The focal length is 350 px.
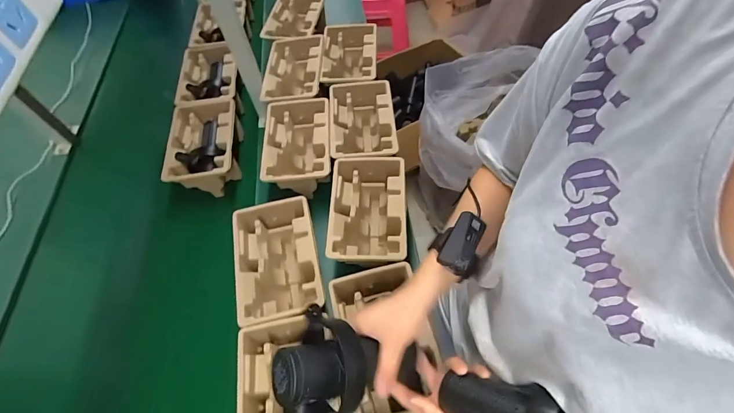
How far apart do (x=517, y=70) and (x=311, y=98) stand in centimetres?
80.8

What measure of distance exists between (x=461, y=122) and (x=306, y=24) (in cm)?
57.0

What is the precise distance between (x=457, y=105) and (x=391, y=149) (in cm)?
61.6

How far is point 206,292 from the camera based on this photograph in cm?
86.6

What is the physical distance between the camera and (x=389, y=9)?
1810 mm

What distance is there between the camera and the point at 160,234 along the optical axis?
2.699 ft

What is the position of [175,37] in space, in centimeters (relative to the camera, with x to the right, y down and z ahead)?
(-73.7, -65.0, 134.1)

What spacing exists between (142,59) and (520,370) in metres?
1.441

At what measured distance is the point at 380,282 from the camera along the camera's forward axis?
623mm

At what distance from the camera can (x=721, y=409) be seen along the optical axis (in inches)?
7.32

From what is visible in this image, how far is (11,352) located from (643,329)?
38.21 inches

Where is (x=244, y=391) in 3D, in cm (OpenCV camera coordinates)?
(-18.5, 28.1, 52.8)

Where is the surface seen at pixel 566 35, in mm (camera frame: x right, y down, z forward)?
(146, -125, 255)

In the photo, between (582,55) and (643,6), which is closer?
(643,6)

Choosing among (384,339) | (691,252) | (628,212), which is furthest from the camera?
(384,339)

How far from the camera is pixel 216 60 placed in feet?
3.106

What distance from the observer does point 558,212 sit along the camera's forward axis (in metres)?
0.260

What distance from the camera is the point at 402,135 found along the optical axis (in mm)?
1353

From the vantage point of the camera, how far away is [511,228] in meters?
0.309

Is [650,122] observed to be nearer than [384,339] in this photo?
Yes

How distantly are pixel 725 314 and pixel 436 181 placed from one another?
1.027 meters

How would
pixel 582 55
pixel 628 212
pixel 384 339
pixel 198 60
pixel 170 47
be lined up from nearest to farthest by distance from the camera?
pixel 628 212 → pixel 582 55 → pixel 384 339 → pixel 198 60 → pixel 170 47
